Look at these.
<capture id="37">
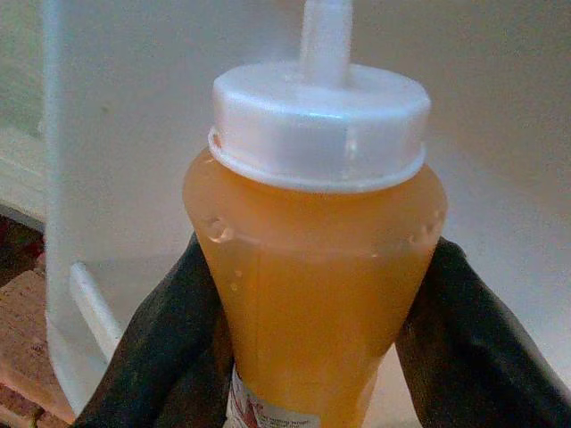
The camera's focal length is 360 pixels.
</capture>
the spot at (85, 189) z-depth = 5.6 in
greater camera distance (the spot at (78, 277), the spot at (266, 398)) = the spot at (78, 277)
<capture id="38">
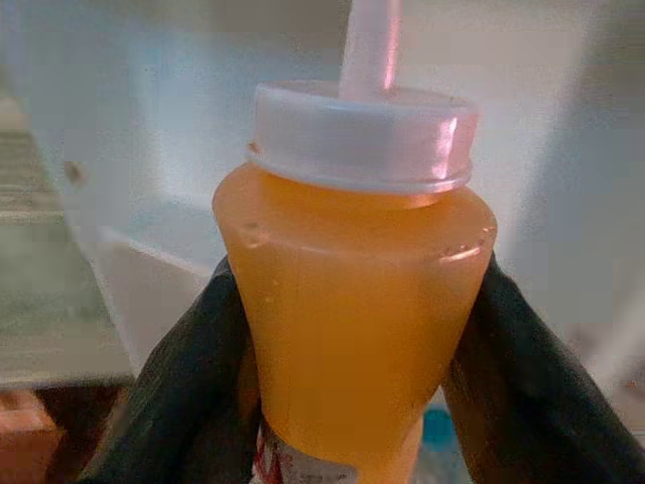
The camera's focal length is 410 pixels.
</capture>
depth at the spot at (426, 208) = 2.5 in
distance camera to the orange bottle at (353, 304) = 2.2 in
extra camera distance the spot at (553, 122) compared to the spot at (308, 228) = 5.5 in
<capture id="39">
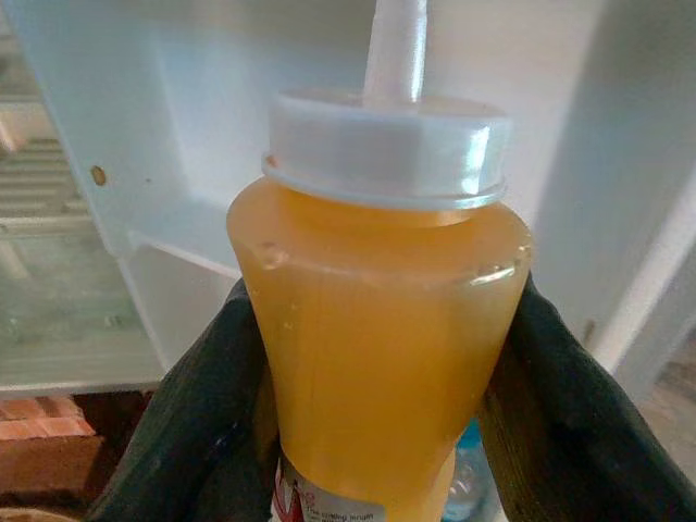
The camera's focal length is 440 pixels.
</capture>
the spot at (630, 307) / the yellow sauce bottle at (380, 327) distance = 7.8 in
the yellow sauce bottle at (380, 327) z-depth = 2.2 in
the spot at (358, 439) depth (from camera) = 2.6 in
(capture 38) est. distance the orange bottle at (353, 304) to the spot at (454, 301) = 0.7 in
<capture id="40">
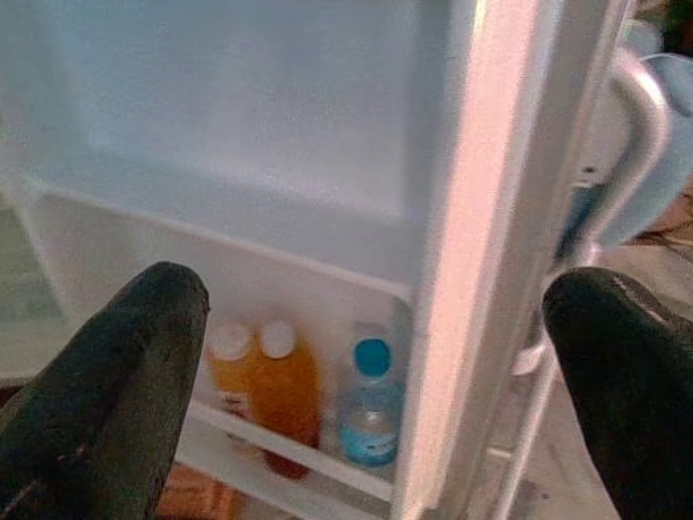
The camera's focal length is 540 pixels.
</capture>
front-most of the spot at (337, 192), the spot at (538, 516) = the spot at (337, 192)
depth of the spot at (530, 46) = 9.8 in
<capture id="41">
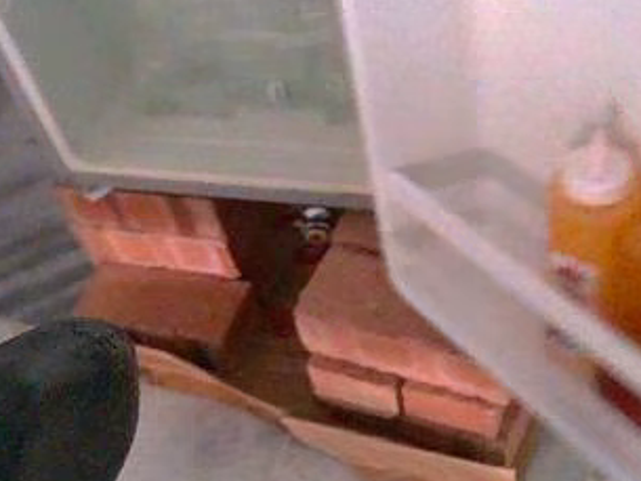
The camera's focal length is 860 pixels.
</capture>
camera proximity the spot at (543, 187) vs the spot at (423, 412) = the spot at (543, 187)
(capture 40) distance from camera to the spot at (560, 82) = 10.2 in
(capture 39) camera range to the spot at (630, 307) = 8.1 in
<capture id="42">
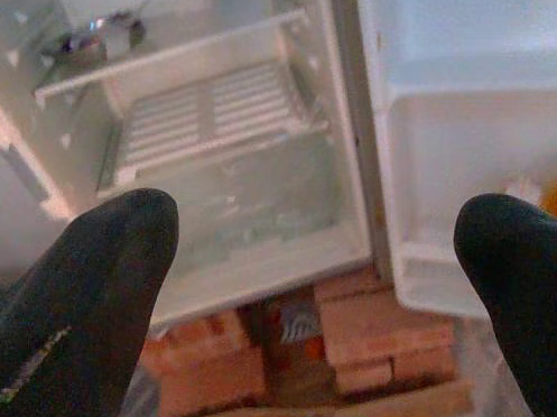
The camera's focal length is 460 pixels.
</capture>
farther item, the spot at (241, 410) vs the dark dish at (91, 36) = the spot at (241, 410)
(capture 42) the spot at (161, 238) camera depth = 3.7 in
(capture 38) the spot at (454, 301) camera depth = 2.4 in
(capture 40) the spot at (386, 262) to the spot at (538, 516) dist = 28.6 in
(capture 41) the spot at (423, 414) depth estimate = 32.4 in
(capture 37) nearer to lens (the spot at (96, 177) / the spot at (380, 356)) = the spot at (380, 356)
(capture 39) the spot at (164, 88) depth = 12.4 in
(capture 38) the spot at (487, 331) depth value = 2.5 in
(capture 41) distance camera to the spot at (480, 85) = 22.8 in
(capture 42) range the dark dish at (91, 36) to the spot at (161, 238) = 25.3 in
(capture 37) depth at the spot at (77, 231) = 6.1 in
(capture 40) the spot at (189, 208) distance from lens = 14.7 in
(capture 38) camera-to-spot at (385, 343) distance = 2.4 in
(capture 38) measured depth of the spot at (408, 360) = 2.5 in
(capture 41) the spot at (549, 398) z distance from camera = 22.7 in
